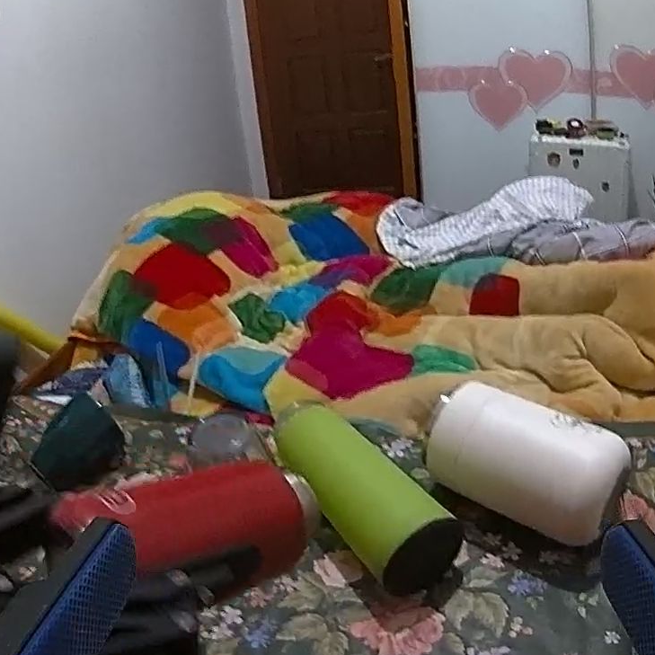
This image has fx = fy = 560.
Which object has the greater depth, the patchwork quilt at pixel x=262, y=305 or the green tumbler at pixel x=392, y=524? The patchwork quilt.
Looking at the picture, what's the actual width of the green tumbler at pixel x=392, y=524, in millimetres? I'd estimate 59 mm.
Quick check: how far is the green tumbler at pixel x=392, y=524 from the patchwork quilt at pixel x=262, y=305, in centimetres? 68.5 cm
